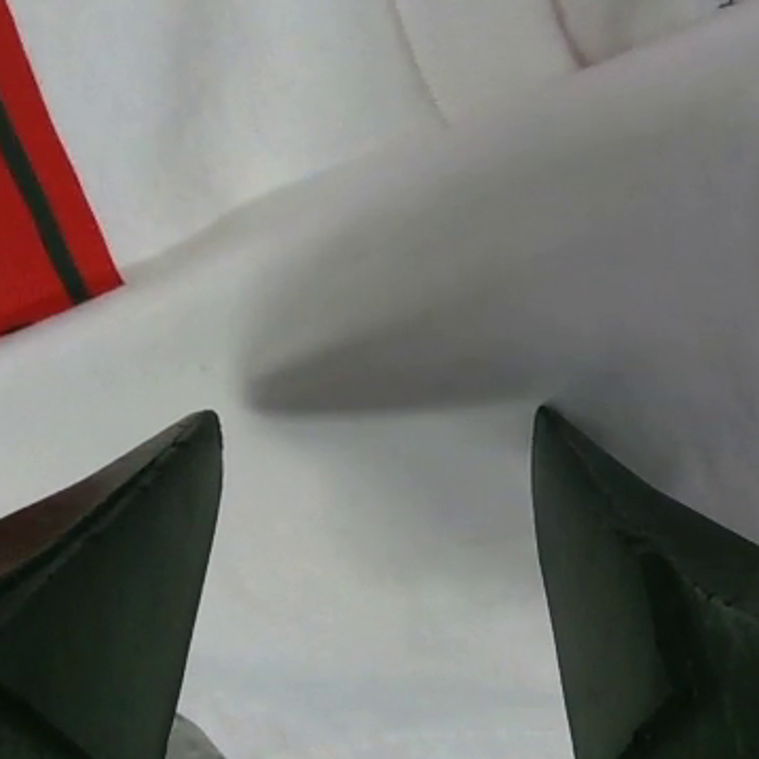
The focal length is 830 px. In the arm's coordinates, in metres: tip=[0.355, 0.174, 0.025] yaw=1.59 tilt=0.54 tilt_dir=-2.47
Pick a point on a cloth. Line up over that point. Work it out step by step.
Cloth: at (390, 227)
Where the gripper would land: (396, 407)
Gap right in the picture ≈ 0.000 m
Gap up in the picture ≈ 0.036 m
Picture right, in the arm's axes = (cos(yaw), sin(yaw)) = (cos(1.59), sin(1.59)) = (-0.019, 1.000)
Picture up, in the arm's axes = (-sin(yaw), cos(yaw)) = (-1.000, -0.019)
Move = gap right × picture right + gap up × picture up = 0.000 × (-0.019, 1.000) + 0.036 × (-1.000, -0.019) = (-0.036, -0.001) m
Goal = tip + move = (0.355, 0.174) + (-0.036, -0.001) = (0.319, 0.173) m
Distance to move = √((-0.036)² + (-0.001)²) = 0.036 m
Lined up before the move (within 0.02 m)? 0.036 ≥ 0.02, so no
